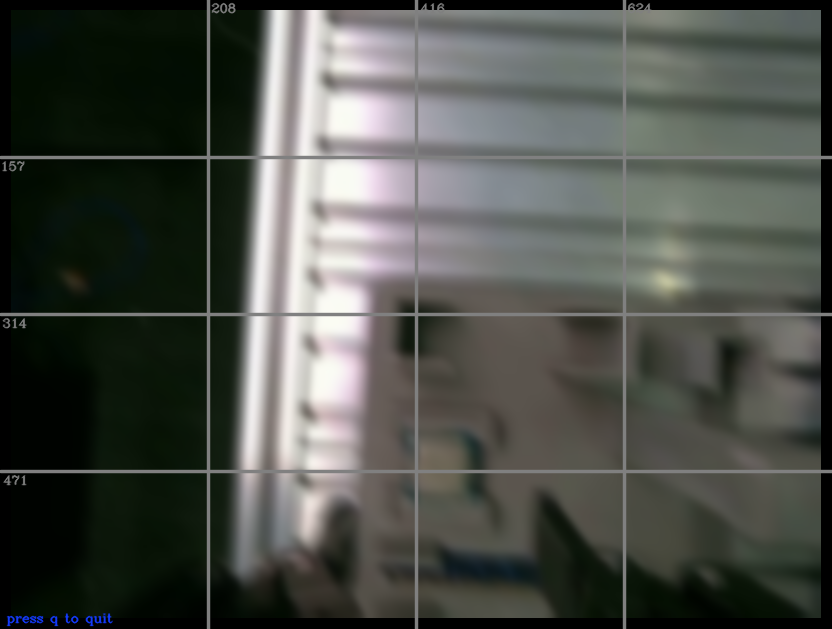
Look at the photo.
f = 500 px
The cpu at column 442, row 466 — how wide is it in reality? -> 3.8 cm.
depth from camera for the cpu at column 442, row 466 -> 27.3 cm.
